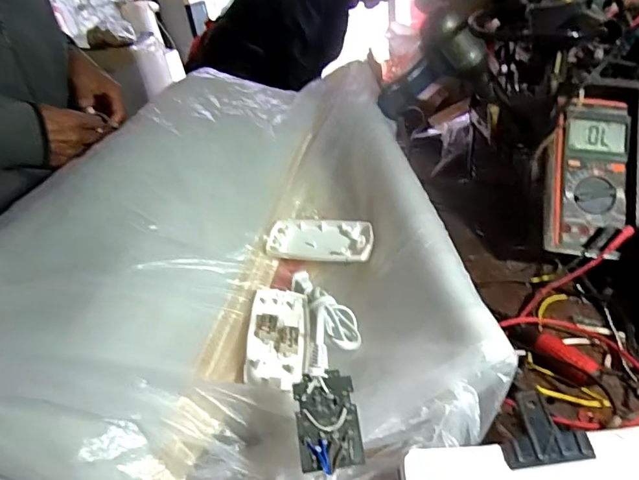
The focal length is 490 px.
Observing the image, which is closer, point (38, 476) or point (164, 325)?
point (38, 476)

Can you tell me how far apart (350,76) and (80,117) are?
0.378 m

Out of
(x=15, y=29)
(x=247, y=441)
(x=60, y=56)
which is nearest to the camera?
(x=247, y=441)

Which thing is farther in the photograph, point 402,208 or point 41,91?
point 41,91

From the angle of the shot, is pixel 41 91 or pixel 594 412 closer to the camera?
pixel 594 412

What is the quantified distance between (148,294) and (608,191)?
0.485m

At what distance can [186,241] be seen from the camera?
47.4 centimetres

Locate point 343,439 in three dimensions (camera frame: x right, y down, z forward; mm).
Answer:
(15, 130, 316)

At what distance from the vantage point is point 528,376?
0.428m

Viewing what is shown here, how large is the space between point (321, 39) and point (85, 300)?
100.2 centimetres

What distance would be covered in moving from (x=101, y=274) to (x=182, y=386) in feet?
0.430

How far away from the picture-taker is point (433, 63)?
61.7 cm

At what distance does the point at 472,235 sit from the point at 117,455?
0.463 metres

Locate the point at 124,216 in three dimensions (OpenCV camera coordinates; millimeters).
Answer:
(-190, -23, 475)

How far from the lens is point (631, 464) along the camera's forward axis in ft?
1.017

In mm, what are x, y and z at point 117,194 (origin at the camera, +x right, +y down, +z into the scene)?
(-206, -46, 496)

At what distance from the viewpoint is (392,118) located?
643 millimetres

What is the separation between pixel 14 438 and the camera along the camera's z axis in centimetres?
30.1

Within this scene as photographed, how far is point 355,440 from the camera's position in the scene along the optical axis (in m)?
0.317

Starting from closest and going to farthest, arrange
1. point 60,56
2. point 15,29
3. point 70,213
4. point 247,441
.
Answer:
1. point 247,441
2. point 70,213
3. point 15,29
4. point 60,56

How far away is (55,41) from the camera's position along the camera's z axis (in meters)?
0.680

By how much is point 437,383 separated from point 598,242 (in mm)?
279

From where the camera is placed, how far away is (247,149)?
1.888ft
